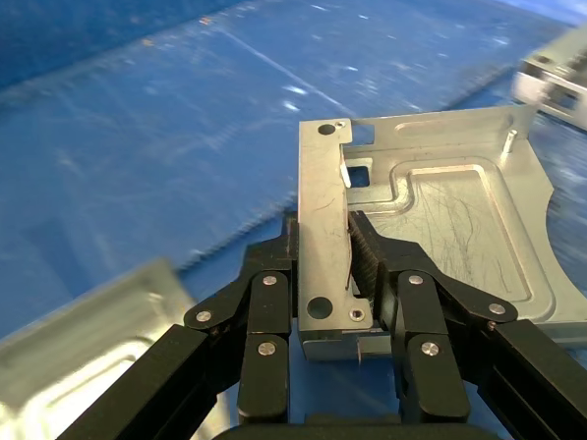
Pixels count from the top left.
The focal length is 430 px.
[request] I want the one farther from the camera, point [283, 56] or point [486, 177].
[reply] point [283, 56]
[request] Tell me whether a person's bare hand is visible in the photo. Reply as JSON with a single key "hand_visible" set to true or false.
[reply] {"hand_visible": false}
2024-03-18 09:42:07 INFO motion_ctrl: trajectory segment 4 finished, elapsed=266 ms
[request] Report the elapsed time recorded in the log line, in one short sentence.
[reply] The elapsed time recorded was 266 ms.
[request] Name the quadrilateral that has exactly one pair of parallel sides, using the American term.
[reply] A trapezoid
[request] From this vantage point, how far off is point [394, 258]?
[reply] 0.131m
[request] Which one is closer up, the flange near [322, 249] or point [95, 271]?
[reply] the flange near [322, 249]
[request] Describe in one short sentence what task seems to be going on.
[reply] A gripper seems to be picking up or handling a sheet-metal part on a blue surface.
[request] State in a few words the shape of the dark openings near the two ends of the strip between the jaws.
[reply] Round
